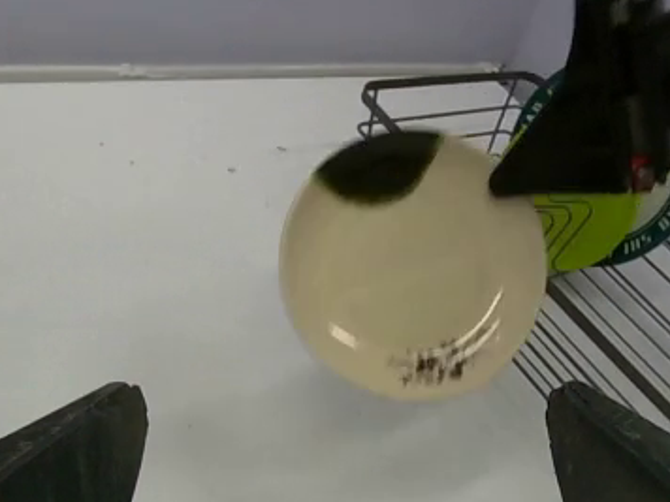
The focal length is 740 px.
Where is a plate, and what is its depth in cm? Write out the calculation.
Pixel: (413, 271)
Endpoints: (412, 132), (412, 399)
Span in pixels = 399 - 132 = 267 px
True span: about 14.6 cm
Depth = focal length * true span / span in pixels = 740 * 14.6 / 267 = 40.5 cm
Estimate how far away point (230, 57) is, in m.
0.806
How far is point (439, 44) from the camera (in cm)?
96.4
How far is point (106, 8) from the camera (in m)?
0.687
